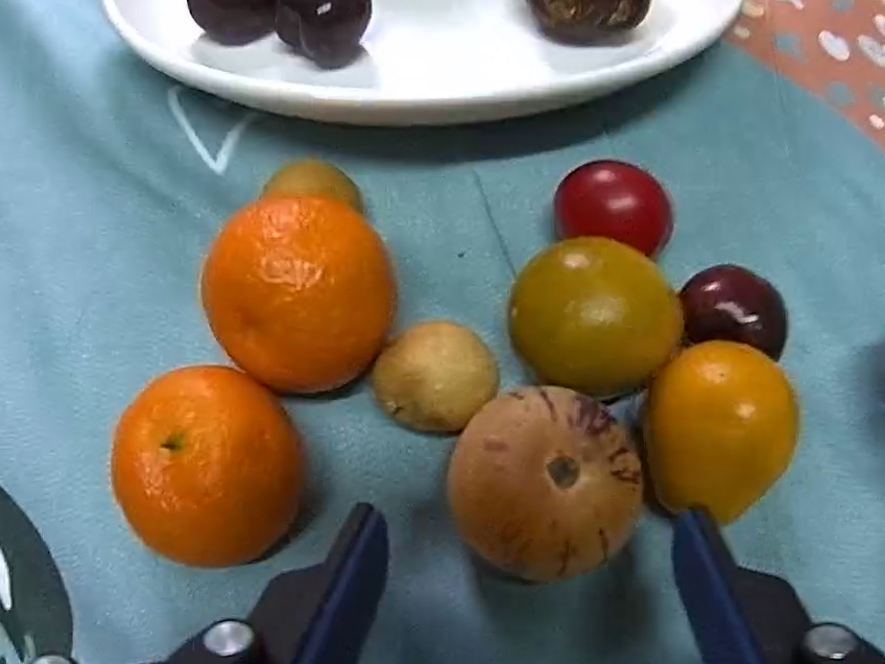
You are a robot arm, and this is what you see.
Suppose the dark plum gets nudged to the left in the picture; would it end up more centred?
=> yes
Suppose the dark plum and a cup placed at the exact middle of the image trade positions. Which way does the dark plum travel, left or right?
=> left
